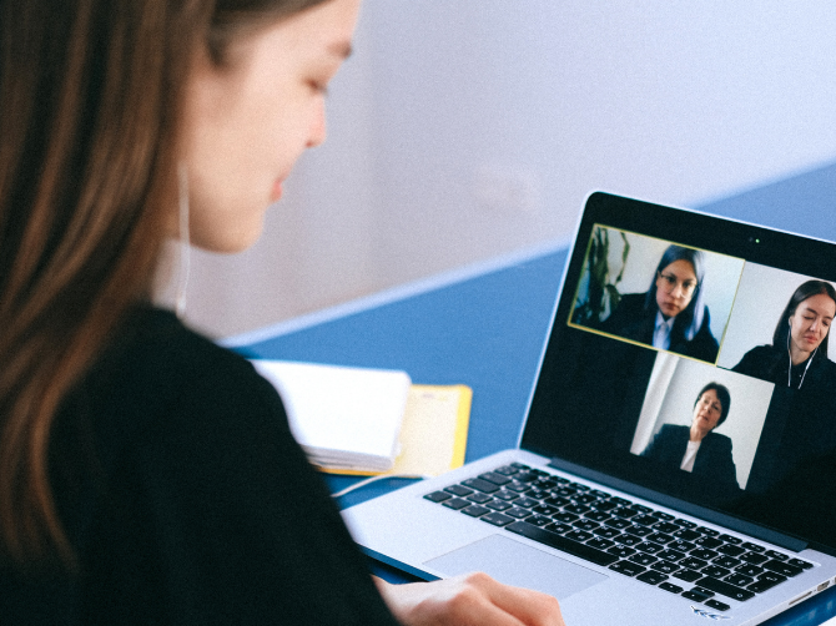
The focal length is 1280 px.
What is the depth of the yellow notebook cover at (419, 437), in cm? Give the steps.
Edges: (317, 463), (463, 463)
Physical span ≈ 14.1 cm
Span in the image = 463 − 317 = 146 px
Distance = focal length × physical span ÷ span in the image = 1280 × 14.1 ÷ 146 = 123.6 cm
